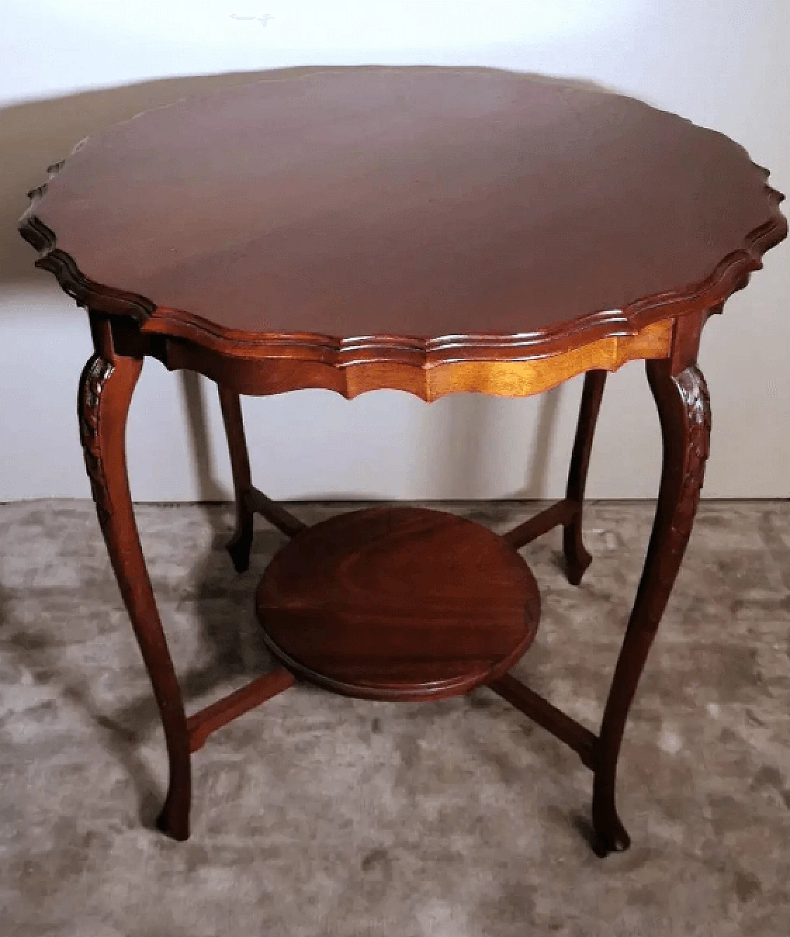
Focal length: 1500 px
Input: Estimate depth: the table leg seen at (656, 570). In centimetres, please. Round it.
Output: Maybe 162 centimetres.
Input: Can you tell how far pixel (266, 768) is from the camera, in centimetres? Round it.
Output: Estimated at 197 centimetres.
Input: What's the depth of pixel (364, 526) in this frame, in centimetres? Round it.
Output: It's 214 centimetres away.
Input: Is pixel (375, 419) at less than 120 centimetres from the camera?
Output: no
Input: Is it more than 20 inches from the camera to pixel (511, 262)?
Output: yes
